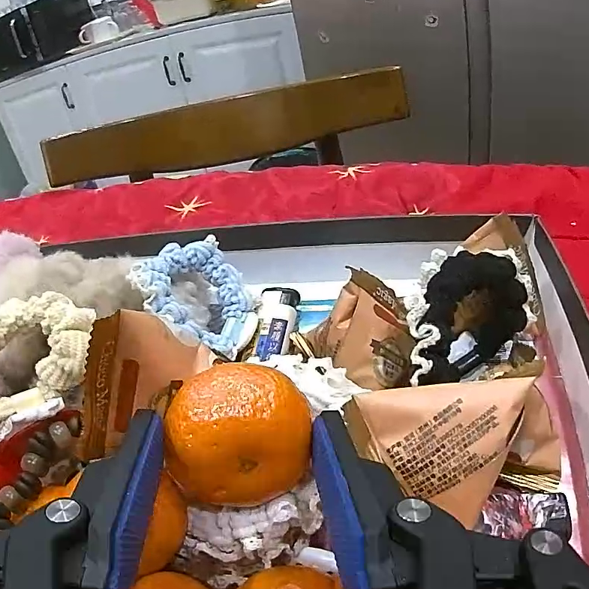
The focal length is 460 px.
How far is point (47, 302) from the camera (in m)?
0.18
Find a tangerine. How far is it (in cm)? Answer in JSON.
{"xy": [239, 423], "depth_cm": 11.4}
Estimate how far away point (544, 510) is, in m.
0.12
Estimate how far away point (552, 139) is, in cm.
85.8
